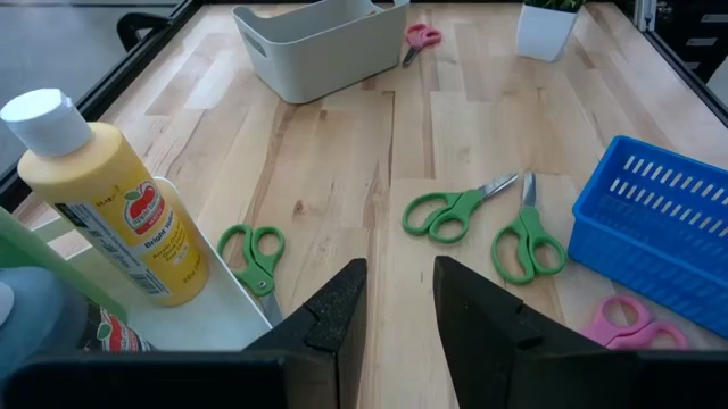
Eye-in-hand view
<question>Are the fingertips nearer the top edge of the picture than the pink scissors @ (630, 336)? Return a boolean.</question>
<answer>True</answer>
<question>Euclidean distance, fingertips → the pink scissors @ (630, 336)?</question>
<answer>About 23.3 centimeters</answer>
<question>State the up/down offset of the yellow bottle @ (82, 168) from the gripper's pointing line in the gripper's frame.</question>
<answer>1.2 centimeters up</answer>
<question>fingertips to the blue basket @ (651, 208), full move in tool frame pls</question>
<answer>23.5 centimeters right / 5.3 centimeters down / 20.1 centimeters forward</answer>
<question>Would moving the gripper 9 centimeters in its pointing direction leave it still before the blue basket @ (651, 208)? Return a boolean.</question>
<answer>True</answer>
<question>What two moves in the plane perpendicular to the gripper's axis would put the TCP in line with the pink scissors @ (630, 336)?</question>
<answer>17.1 centimeters right / 11.4 centimeters down</answer>
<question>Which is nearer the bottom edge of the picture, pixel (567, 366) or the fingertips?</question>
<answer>Pixel (567, 366)</answer>
